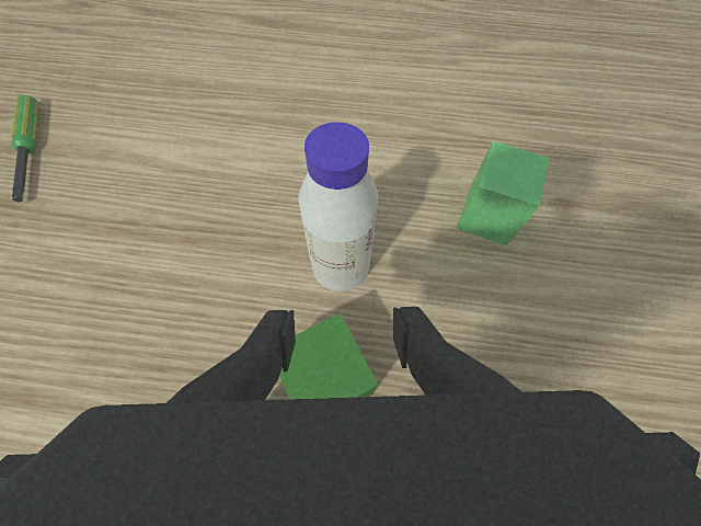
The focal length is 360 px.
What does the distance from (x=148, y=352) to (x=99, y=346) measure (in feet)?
0.115

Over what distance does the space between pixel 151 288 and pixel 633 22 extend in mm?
589

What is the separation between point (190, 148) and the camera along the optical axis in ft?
1.078

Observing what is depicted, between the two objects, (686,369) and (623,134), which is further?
(623,134)

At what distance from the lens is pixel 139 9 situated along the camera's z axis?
423 millimetres

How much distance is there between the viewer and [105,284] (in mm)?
269

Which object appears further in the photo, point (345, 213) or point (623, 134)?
point (623, 134)

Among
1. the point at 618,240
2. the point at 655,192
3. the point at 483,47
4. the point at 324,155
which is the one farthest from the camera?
the point at 483,47

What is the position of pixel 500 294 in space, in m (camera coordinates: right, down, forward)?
(0.112, 0.023, 0.269)

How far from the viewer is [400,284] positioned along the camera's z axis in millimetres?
271

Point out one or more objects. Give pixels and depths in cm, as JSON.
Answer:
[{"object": "bottle", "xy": [338, 205], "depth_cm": 17.9}, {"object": "screwdriver", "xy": [23, 139], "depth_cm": 31.2}, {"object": "block", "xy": [328, 364], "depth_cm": 20.0}]

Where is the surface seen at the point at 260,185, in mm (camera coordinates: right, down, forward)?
(-78, -67, 311)

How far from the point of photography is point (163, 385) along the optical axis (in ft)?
0.779

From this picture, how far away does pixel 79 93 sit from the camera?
1.177ft

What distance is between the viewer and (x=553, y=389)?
0.784ft

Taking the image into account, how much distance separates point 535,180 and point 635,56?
0.956ft

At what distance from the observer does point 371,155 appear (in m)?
0.328

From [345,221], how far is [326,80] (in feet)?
0.822
